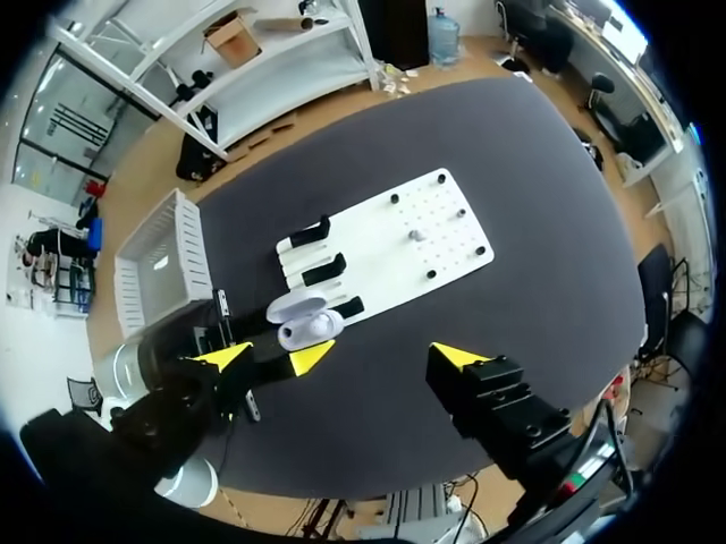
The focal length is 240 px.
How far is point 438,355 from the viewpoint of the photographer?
0.09 meters

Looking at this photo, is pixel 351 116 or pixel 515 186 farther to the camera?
pixel 351 116

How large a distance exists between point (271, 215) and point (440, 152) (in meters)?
0.30

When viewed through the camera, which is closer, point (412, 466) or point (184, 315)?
point (412, 466)

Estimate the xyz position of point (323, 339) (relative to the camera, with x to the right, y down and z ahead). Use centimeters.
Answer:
(-1.9, 5.6, 17.3)

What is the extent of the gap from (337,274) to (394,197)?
0.14m

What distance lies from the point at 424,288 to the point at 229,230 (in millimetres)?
358

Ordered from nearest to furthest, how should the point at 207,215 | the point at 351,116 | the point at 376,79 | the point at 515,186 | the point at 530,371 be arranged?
1. the point at 530,371
2. the point at 515,186
3. the point at 351,116
4. the point at 207,215
5. the point at 376,79

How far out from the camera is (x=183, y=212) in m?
0.39

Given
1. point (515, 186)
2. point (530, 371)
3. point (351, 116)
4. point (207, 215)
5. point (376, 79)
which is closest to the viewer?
point (530, 371)

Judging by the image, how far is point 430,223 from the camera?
1.063ft

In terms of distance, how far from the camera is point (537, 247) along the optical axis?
0.28 metres

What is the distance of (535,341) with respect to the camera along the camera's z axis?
26.3 centimetres

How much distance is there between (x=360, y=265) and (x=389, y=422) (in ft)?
0.79

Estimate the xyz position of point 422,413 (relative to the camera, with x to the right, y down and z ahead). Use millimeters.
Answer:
(107, 216, 288)

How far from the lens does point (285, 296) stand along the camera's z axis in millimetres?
170

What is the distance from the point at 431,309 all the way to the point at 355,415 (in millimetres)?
194

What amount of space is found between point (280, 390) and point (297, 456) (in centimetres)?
13.8

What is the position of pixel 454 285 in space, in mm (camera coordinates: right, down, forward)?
(145, 28, 308)

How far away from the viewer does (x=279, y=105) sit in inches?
48.01

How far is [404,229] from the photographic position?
332 millimetres

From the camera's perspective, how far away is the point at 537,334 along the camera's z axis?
26.4 centimetres
